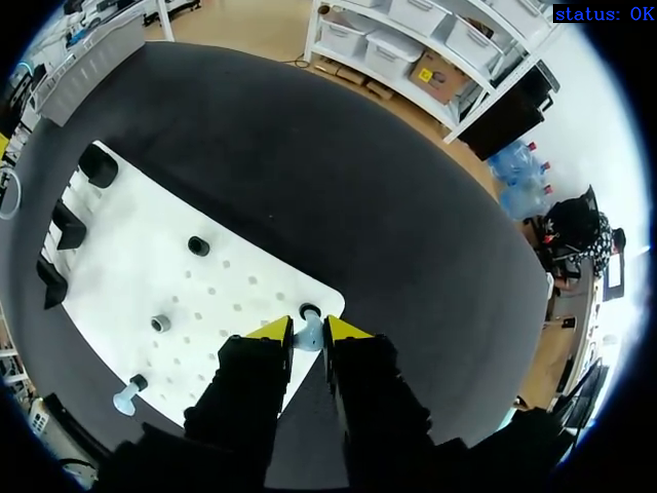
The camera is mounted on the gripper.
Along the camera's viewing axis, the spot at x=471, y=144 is 122 cm out.
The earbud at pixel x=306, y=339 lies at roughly 10 cm from the camera.
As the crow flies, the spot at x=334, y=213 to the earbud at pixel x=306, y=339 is 9 cm.
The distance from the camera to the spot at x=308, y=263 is 14 cm.
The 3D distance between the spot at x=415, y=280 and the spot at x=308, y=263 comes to 8 cm.
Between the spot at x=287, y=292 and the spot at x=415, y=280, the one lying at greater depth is the spot at x=415, y=280.
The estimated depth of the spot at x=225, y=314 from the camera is 12 cm.
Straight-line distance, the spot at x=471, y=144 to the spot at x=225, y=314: 183 cm.
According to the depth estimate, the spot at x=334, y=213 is 15 cm from the camera.
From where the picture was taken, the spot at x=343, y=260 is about 15 cm away.
